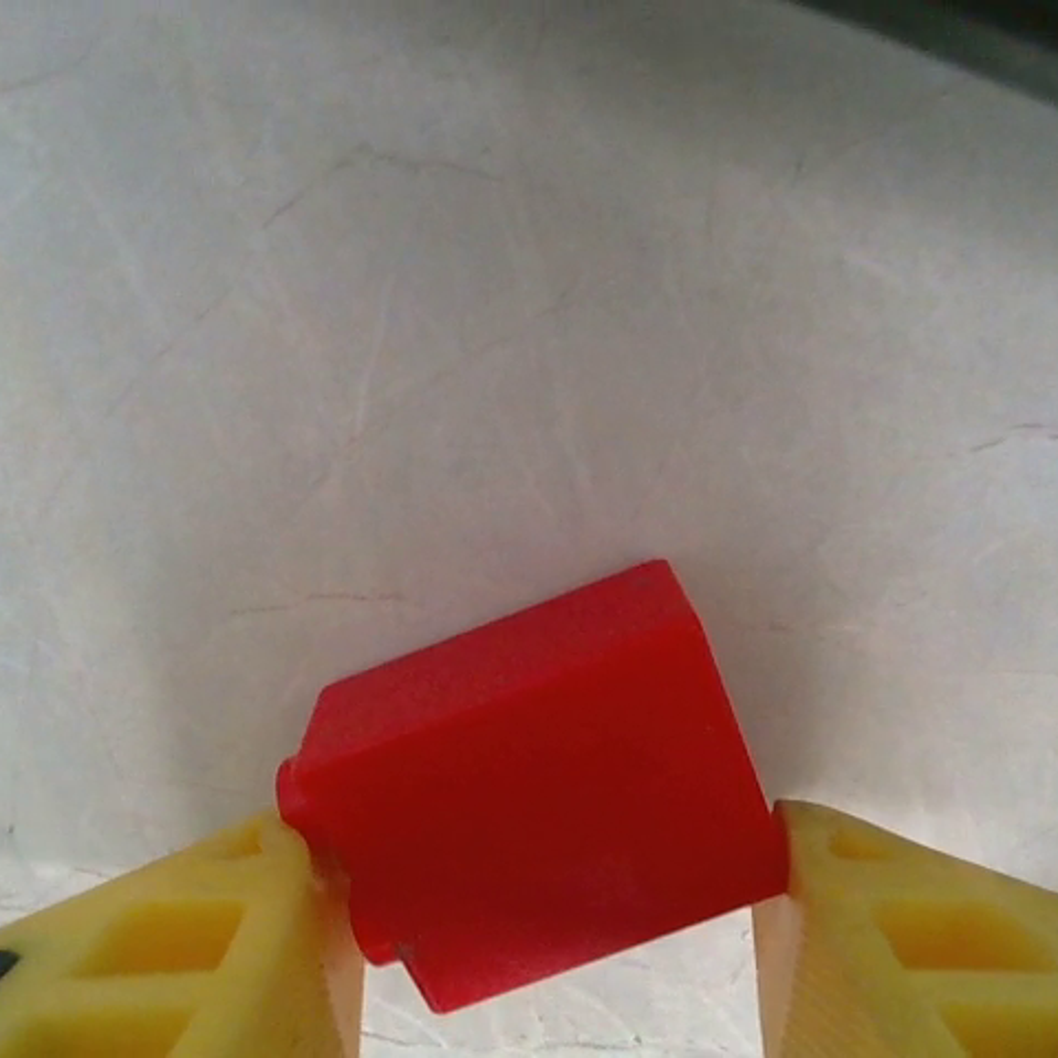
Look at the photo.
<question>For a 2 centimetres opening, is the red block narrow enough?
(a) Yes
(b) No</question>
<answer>(b) No</answer>
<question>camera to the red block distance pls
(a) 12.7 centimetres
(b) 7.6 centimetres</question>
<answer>(b) 7.6 centimetres</answer>
